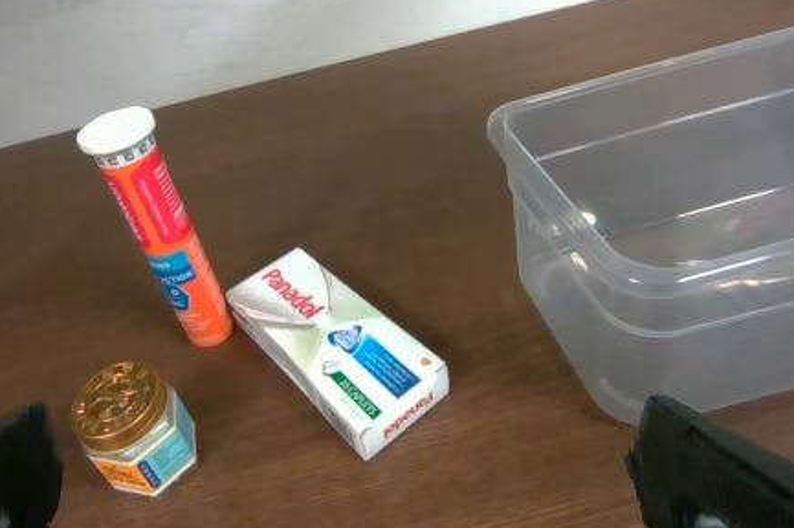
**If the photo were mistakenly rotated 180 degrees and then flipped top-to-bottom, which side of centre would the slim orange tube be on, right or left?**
right

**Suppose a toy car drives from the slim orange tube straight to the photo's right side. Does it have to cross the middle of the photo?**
yes

